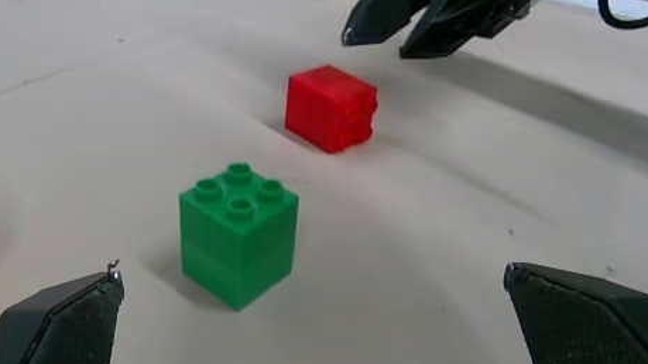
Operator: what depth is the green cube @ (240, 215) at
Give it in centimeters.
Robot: 18.4
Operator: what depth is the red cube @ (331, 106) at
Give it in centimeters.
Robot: 28.1
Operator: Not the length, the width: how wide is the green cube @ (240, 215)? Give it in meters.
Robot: 0.041
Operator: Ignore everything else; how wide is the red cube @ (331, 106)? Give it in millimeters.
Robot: 46
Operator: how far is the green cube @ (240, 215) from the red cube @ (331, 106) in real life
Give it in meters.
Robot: 0.123
